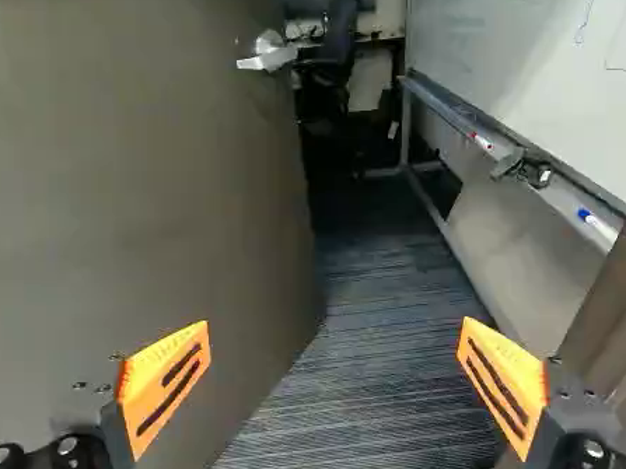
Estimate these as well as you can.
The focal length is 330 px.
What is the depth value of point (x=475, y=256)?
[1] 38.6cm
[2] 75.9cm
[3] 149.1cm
3
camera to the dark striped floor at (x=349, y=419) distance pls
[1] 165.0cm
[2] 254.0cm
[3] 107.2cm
3
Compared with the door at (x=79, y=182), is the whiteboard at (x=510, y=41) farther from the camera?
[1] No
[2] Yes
2
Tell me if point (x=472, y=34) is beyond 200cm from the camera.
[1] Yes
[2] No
2
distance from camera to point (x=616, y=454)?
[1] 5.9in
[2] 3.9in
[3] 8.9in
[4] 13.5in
2
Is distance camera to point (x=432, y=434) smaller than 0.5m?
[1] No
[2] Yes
1
